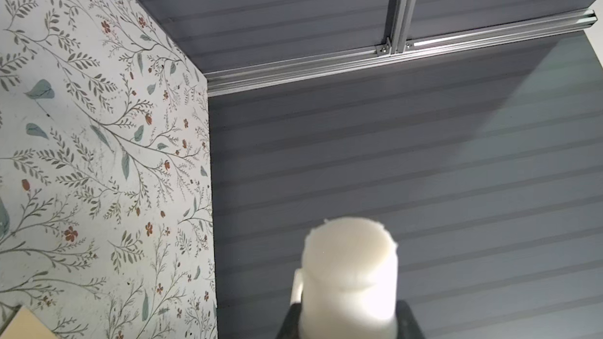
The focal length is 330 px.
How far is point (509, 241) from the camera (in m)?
0.666
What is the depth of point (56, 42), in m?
0.343
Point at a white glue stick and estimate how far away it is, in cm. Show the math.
Pixel: (348, 330)
Opposite edges: (299, 321), (396, 322)
Size in the image = √((396 - 299)² + (322 - 321)²) = 97 px
True size ≈ 2.3 cm
Depth = focal length × true size / size in the image = 330 × 2.3 / 97 = 7.8 cm
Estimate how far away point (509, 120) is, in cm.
74.5
